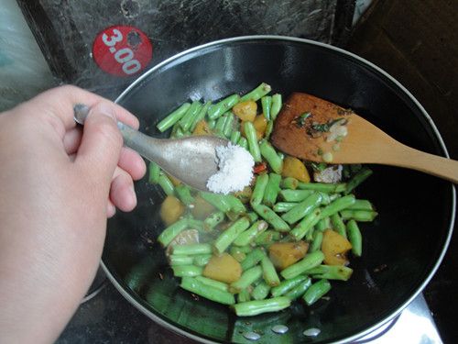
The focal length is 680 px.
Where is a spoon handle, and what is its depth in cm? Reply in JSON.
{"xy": [127, 135], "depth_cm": 41.7}
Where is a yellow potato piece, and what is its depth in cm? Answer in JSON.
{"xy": [287, 253], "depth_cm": 47.2}
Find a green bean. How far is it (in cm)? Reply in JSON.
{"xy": [261, 306], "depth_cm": 44.8}
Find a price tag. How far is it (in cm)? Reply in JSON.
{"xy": [122, 50], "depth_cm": 52.7}
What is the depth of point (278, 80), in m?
0.537
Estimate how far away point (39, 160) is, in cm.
34.7
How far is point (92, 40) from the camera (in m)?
0.510
